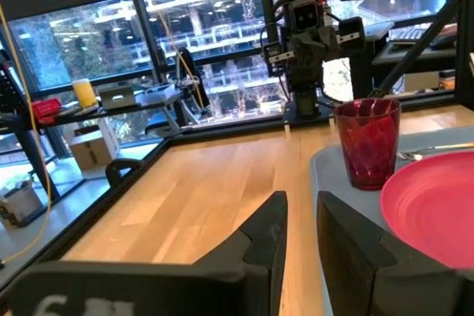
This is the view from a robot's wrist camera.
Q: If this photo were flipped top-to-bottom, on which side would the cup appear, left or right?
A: Right.
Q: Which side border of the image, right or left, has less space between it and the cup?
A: Right.
